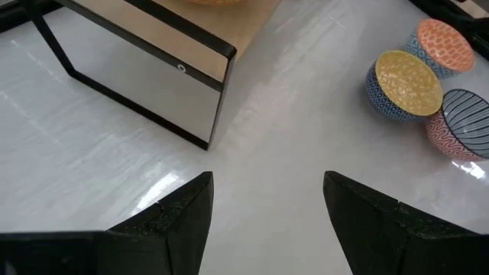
- Determine how far the end effector tips are from the bowl at <405, 94>. Reply in plain English.
- The bowl at <405, 94> is located 40.5 centimeters from the end effector's fingertips.
